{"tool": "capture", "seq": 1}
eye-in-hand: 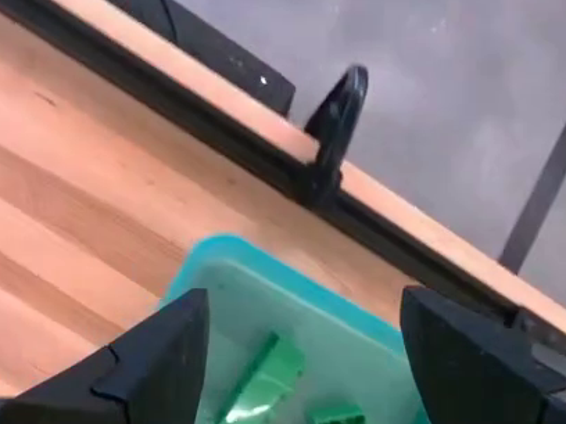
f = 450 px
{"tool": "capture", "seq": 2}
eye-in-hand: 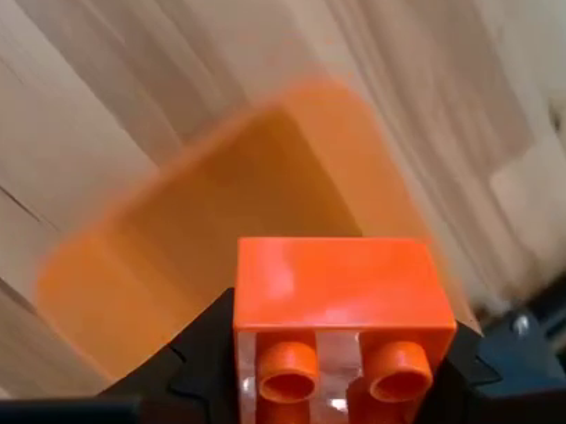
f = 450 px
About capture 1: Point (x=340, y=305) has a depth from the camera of 0.3m.
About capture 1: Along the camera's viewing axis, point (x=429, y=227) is 0.3m out.
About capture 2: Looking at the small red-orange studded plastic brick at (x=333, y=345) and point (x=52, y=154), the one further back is point (x=52, y=154).
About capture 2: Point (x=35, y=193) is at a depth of 0.2m.
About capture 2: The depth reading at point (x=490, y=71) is 0.2m.
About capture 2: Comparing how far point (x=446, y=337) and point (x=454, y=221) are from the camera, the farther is point (x=454, y=221).
